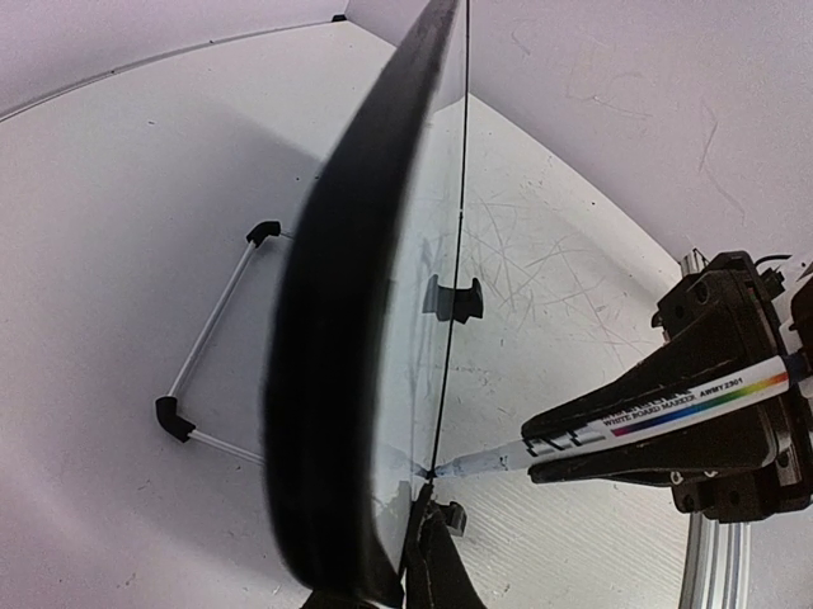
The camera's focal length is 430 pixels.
What is the forward (approach-axis) distance from the jaw tips to the marker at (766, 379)? Answer in centimetres. Leave out the unit.
1

Lateral offset direction of the marker relative to the TCP: left or right?
right

